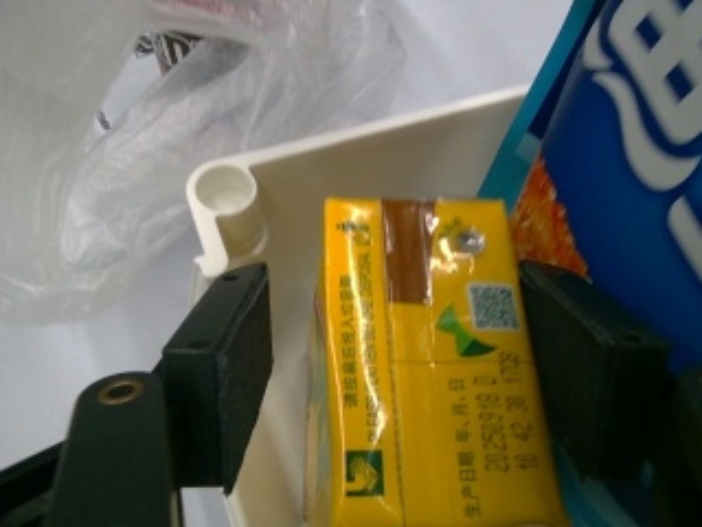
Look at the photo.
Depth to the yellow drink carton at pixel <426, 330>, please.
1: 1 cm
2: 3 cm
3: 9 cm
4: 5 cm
3
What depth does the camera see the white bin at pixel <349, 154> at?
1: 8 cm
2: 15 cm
2
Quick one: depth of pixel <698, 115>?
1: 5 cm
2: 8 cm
2
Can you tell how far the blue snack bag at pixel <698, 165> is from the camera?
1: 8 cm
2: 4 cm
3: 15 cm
1
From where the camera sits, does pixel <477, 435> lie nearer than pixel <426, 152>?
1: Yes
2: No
1
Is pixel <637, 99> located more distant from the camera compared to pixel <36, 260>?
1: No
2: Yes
1
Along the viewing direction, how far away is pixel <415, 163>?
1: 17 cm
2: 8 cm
1
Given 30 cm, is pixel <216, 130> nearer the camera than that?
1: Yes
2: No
1
